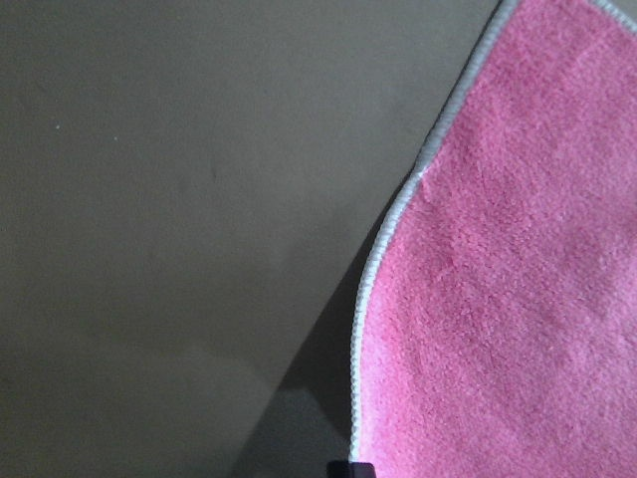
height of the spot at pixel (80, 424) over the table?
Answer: 0.0 inches
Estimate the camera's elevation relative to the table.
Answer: 7.3 inches
